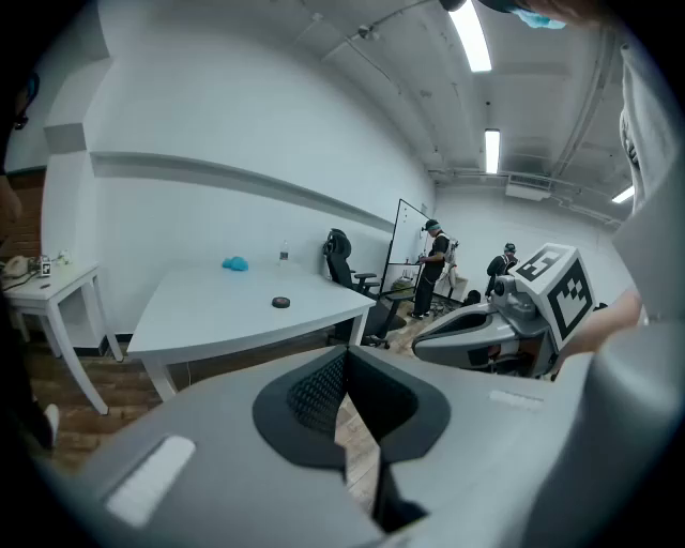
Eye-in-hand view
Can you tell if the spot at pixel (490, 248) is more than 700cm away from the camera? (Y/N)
N
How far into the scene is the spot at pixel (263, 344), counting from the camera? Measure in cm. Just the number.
45.2
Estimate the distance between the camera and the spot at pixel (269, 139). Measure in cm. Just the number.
105.5
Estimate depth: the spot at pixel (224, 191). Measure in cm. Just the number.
103.5
